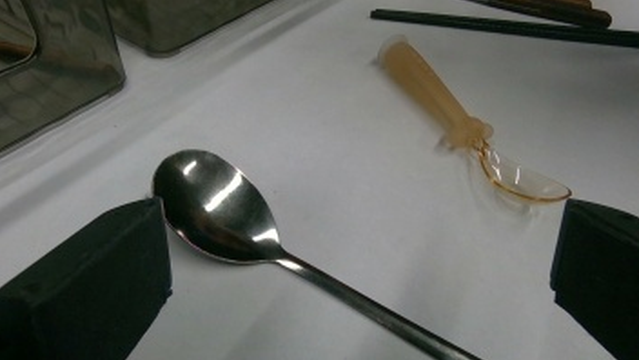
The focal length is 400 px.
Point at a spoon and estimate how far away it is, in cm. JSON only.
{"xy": [516, 180], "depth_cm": 19.2}
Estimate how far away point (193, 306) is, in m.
0.131
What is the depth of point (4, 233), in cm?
13.8
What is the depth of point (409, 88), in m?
0.220
